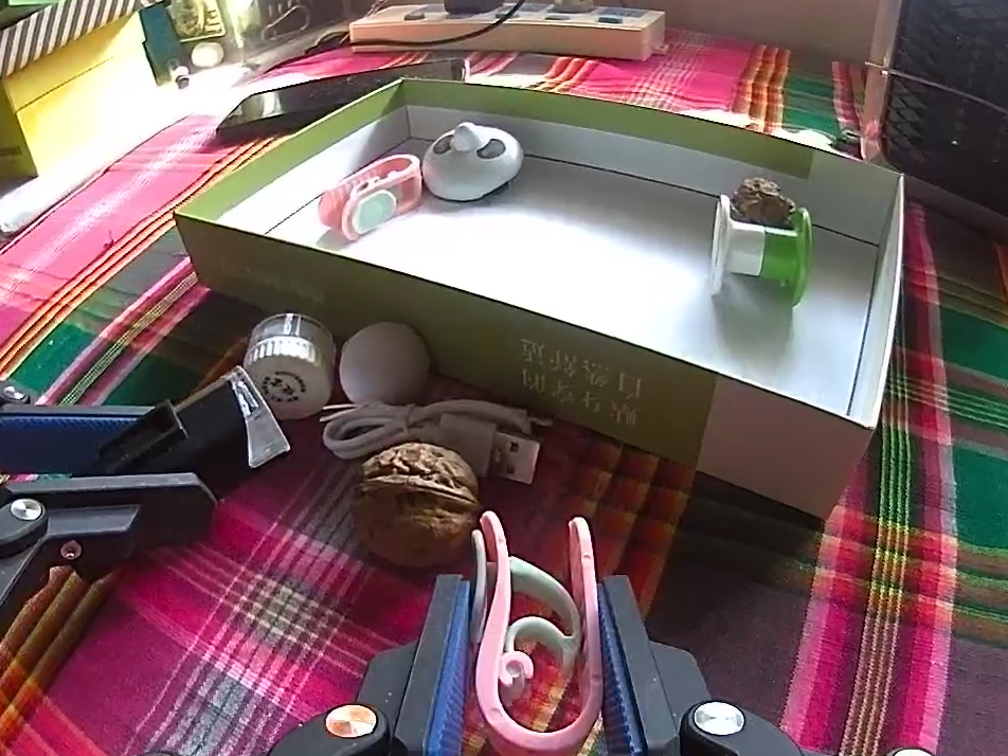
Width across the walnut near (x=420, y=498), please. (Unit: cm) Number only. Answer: 2.9
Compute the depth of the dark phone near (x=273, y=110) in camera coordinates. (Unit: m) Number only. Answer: 0.349
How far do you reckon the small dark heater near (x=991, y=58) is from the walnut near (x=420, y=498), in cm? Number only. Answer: 28.2
